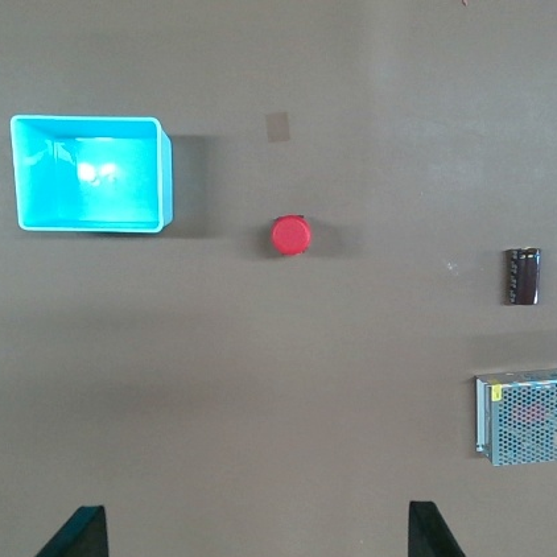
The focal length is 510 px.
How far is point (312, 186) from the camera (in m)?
0.56
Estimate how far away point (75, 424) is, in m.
0.62
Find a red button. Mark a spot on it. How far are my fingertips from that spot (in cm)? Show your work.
Where the fingertips would meet: at (261, 515), depth ≈ 16.4 cm
Red button: at (291, 230), depth ≈ 50.0 cm
Forward = object depth - fingertip depth = 50.0 - 16.4 = 33.6 cm
Right of the fingertips ≈ 0.8 cm
Down from the fingertips ≈ -15.2 cm
Total distance = √(forward² + right² + down²) = √(33.6² + 0.8² + (-15.2)²) = 36.9 cm
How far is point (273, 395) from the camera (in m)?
0.61
